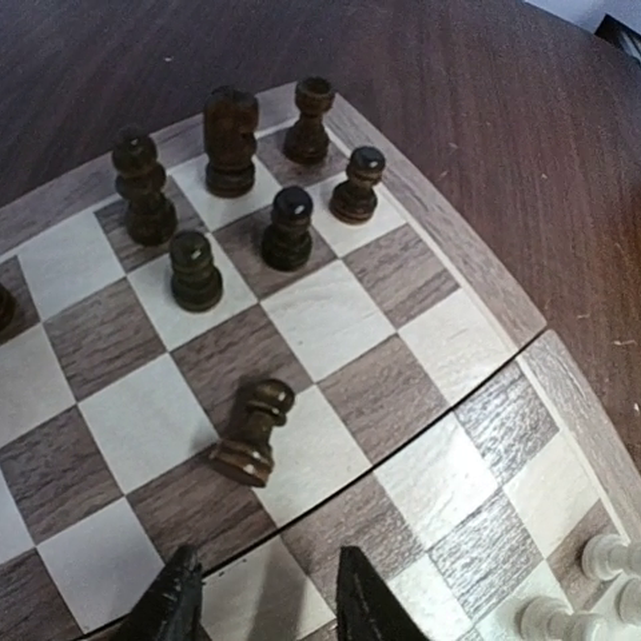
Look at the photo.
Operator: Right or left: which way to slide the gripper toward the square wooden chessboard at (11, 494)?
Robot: left
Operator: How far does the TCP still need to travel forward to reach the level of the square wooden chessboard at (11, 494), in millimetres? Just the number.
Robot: 16
